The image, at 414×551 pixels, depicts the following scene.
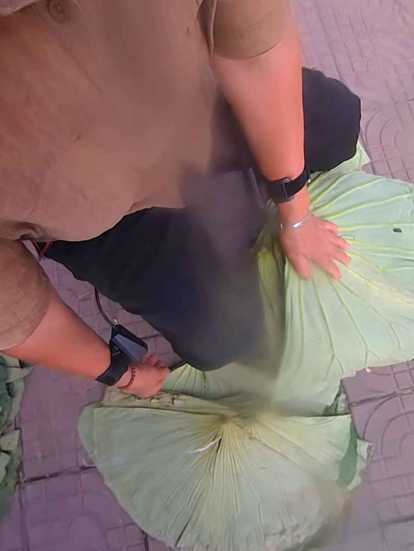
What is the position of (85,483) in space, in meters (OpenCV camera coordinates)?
(-0.318, 0.548, 0.673)

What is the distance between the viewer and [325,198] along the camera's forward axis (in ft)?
1.661

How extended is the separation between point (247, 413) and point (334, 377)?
0.219 meters

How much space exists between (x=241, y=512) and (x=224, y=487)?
0.239 feet

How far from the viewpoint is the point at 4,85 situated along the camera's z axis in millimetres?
160

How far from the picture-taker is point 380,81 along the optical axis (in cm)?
86.8

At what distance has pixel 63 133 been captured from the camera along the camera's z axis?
0.676ft

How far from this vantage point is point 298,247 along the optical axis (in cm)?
42.5

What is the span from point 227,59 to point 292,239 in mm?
260

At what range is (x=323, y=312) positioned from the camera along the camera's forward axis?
46.6cm

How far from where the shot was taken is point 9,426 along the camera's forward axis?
704 millimetres

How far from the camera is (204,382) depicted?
2.317ft

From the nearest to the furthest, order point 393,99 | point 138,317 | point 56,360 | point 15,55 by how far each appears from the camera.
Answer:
point 15,55 → point 56,360 → point 138,317 → point 393,99

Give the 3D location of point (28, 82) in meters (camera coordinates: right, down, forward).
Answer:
(-0.120, -0.130, 0.169)

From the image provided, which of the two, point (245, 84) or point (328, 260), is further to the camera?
point (328, 260)

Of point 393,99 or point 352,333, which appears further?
point 393,99

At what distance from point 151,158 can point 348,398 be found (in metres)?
0.801

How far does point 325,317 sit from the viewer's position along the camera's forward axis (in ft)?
1.530

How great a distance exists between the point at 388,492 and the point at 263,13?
1.032m

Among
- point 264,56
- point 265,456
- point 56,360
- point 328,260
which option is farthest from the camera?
point 265,456

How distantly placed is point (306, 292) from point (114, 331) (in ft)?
1.140

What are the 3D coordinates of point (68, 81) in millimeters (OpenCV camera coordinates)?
(-103, -144, 186)

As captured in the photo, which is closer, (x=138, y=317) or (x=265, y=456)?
(x=265, y=456)
